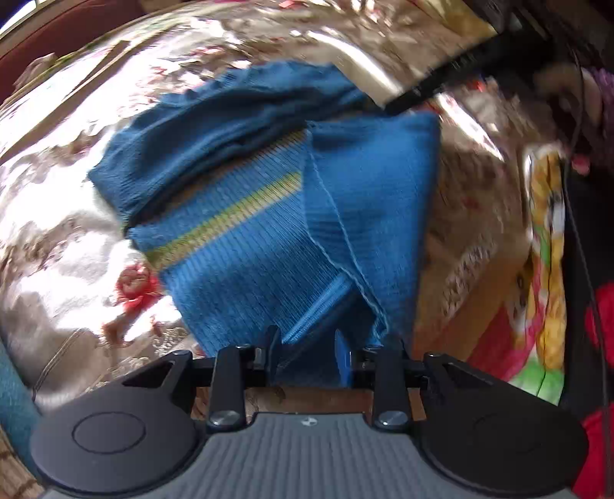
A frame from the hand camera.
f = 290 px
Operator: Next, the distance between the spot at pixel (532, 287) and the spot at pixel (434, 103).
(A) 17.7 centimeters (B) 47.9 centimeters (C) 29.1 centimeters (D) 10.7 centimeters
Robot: (C) 29.1 centimeters
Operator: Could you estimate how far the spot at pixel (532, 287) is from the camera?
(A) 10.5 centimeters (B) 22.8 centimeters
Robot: (B) 22.8 centimeters
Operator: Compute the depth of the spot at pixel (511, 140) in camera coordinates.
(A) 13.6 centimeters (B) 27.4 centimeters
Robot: (B) 27.4 centimeters
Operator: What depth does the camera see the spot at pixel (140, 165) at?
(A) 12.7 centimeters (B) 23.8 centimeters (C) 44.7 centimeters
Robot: (B) 23.8 centimeters
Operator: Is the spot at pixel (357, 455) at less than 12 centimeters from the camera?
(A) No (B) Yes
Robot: (B) Yes
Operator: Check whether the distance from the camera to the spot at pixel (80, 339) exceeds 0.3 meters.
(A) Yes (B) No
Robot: (B) No
